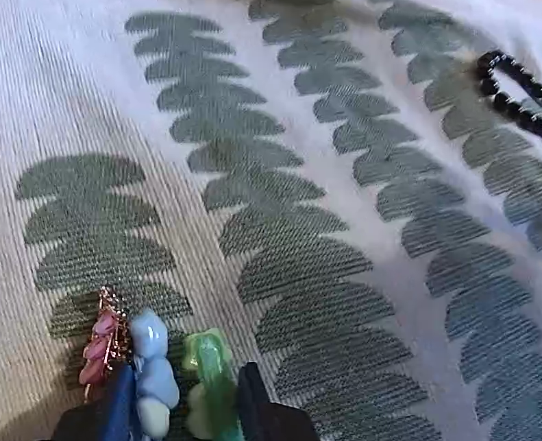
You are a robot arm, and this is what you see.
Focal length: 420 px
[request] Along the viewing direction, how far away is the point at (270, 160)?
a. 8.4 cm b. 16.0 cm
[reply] b
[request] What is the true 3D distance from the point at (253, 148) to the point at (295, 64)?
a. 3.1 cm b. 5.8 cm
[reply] b
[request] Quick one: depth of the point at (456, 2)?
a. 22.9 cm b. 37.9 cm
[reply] a
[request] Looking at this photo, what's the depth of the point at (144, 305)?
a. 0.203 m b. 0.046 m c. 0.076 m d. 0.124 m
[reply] d
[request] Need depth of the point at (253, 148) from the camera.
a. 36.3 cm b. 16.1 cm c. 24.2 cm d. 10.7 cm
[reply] b
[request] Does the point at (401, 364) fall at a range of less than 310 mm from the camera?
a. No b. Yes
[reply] b
